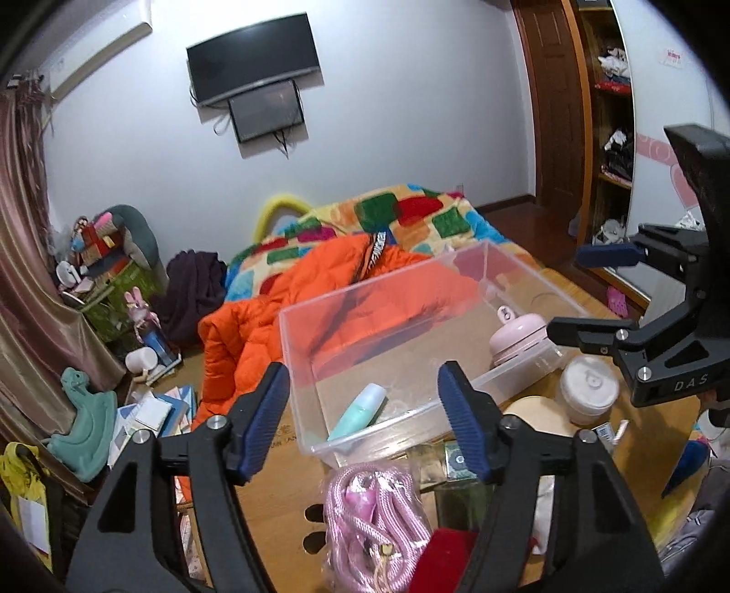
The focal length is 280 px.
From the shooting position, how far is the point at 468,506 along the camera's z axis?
0.15 metres

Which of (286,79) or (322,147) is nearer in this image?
(286,79)

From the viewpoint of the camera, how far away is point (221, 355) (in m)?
0.41

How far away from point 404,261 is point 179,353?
836 mm

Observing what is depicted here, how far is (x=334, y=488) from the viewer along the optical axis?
172mm

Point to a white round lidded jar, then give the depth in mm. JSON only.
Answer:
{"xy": [589, 387], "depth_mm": 179}

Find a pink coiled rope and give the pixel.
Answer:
(374, 516)

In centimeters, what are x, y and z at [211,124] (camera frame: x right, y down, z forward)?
(-88.4, -97.5, 121.0)

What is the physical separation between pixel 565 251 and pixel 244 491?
79.15 inches

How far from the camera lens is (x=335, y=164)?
159.8cm

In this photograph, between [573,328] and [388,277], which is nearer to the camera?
[573,328]

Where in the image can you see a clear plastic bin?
(292,365)

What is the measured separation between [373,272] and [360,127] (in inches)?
57.81

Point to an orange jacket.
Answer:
(347, 283)

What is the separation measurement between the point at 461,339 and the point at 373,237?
26.9 centimetres

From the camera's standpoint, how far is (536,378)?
0.22 meters

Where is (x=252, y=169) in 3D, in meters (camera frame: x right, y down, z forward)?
(-0.662, -0.743, 1.444)

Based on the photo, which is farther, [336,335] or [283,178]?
[283,178]

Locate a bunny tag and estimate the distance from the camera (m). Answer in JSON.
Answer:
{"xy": [506, 313], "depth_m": 0.256}

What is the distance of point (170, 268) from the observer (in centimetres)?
84.0

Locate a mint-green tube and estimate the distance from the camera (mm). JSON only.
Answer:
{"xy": [358, 417], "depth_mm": 235}

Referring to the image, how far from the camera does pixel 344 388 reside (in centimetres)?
28.1

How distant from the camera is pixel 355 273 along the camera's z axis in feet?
1.33
